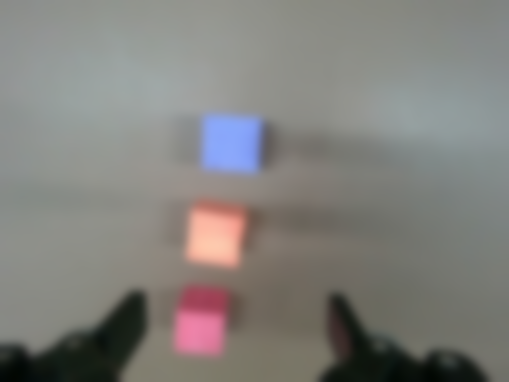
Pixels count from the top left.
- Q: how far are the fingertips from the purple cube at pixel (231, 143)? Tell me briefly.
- It's 206 millimeters.
